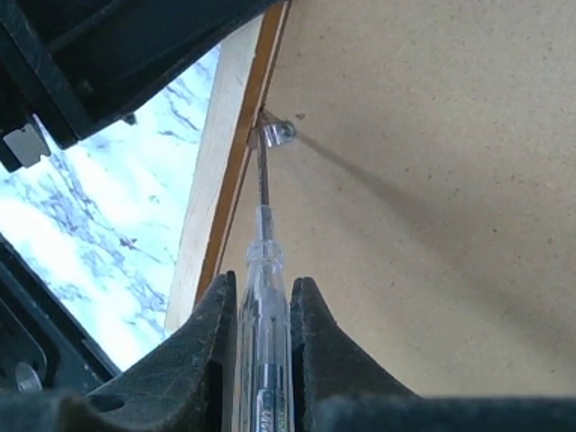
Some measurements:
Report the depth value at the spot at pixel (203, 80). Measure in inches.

9.8

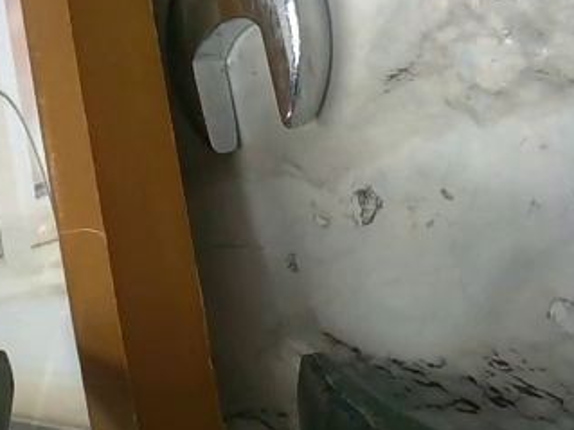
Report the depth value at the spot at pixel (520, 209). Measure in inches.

4.6

